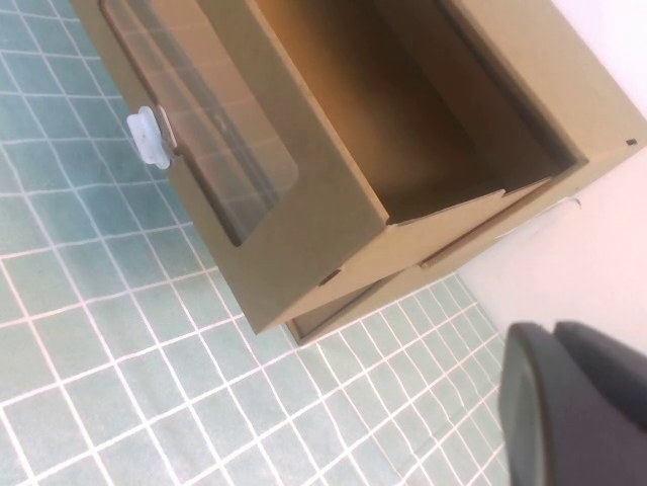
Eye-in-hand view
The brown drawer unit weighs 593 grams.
As seen in the photo, which lies farther from the camera: the surface at <477, 264> or the drawer located at <334, 163>?
That's the surface at <477, 264>.

For this image, determine the depth of the surface at <472, 88>.
The surface at <472, 88> sits about 23.6 in away.

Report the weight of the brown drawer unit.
The brown drawer unit weighs 593 grams.

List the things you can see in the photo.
There is a brown cardboard-like drawer unit with a clear window and a small whitish handle or clip, a greenish-blue surface with a pale grid, a white background and a dark gripper part.

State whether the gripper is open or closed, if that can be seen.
Only a dark part at the lower right edge is in view, so it isn't clear whether the gripper is open or closed.

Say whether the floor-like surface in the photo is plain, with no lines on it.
No, it has grid lines.

